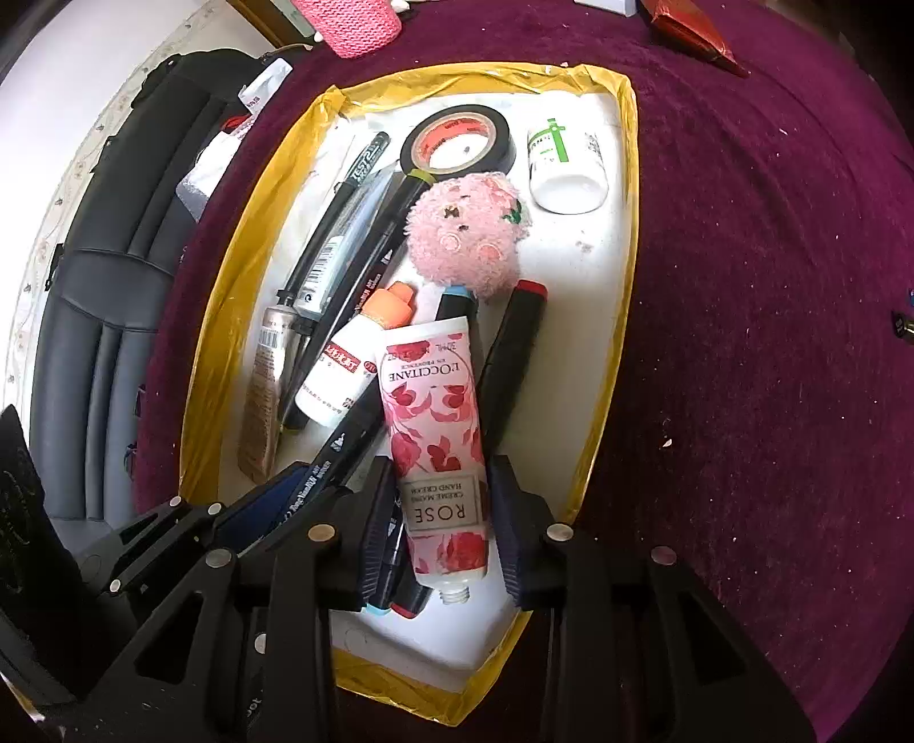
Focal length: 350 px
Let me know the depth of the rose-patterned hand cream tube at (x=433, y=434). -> I'd say 4.6 in.
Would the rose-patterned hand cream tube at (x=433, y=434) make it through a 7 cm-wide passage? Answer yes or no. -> yes
